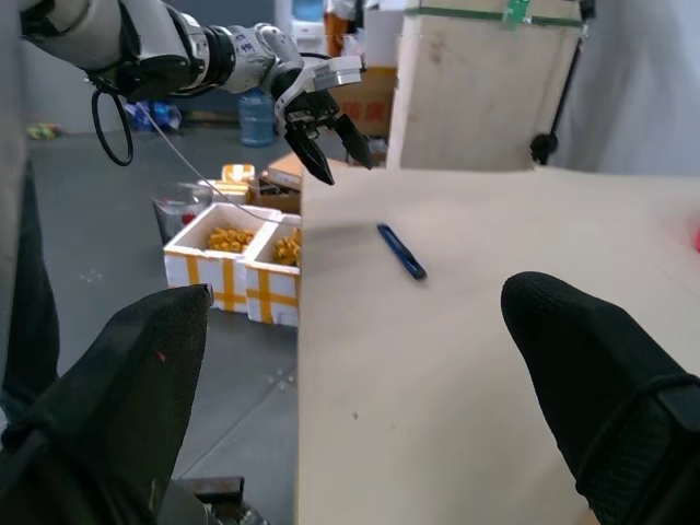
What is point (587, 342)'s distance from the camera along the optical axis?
0.07 metres

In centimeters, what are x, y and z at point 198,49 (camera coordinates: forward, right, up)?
(37.2, -12.5, 18.1)

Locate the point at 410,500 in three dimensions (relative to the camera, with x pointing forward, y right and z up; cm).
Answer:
(22.7, 3.5, -12.7)

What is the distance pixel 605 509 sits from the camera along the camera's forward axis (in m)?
0.07

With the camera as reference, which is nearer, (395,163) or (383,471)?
(383,471)

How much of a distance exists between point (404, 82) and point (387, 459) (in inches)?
37.54

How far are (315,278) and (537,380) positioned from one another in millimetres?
330

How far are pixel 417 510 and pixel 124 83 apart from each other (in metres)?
0.36

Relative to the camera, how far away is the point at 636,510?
0.201 ft

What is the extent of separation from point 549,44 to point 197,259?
1.14 meters

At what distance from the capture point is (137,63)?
12.84 inches

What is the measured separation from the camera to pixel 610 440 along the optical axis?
0.07 meters

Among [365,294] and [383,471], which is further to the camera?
[365,294]

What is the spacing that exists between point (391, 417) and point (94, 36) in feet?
1.07

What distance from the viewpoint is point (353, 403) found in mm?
284

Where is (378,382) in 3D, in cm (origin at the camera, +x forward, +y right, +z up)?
(30.2, 2.5, -8.5)

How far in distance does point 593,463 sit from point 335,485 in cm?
19.2

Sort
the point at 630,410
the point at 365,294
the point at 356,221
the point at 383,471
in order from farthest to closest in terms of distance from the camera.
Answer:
the point at 356,221, the point at 365,294, the point at 383,471, the point at 630,410

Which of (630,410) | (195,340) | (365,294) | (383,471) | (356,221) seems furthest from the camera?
(356,221)

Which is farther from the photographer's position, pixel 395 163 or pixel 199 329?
pixel 395 163

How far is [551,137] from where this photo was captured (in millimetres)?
1084

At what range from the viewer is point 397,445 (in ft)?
0.84

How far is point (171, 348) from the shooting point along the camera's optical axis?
76 millimetres
